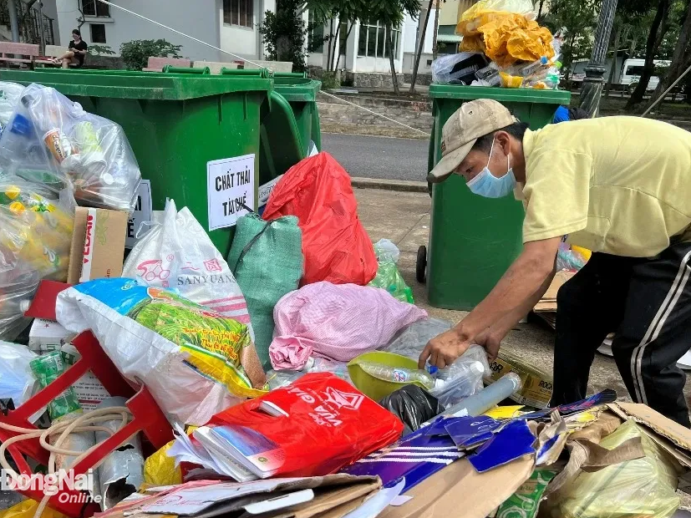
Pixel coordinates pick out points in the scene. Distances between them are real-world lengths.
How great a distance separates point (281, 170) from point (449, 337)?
2111mm

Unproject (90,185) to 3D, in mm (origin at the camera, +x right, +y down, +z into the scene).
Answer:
(-985, -283, 2461)

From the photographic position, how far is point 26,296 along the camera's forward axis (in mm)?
2354

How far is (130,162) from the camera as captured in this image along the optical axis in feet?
8.39

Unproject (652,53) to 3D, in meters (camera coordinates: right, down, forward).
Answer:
(10.08, -6.73, 20.44)

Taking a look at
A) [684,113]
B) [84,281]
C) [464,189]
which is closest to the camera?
[84,281]

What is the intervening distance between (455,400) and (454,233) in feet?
5.03

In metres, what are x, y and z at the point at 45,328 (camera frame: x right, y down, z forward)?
(-1.05, 0.24, 2.23)

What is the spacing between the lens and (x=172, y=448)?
1.55m

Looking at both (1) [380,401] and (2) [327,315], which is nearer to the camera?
(1) [380,401]

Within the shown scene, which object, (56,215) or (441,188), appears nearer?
(56,215)

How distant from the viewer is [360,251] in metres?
3.17

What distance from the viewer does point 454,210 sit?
3553 millimetres

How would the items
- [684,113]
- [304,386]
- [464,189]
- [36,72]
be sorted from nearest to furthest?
[304,386], [36,72], [464,189], [684,113]

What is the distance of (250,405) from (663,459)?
1113 mm

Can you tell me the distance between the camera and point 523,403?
8.19 ft

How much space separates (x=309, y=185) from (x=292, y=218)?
0.33m

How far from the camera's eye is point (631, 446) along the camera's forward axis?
5.10 ft

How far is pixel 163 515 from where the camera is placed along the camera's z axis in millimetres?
1316

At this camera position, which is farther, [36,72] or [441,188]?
[441,188]

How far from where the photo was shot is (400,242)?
5.04 metres

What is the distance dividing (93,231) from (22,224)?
238 millimetres

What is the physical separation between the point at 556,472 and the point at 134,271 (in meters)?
1.67
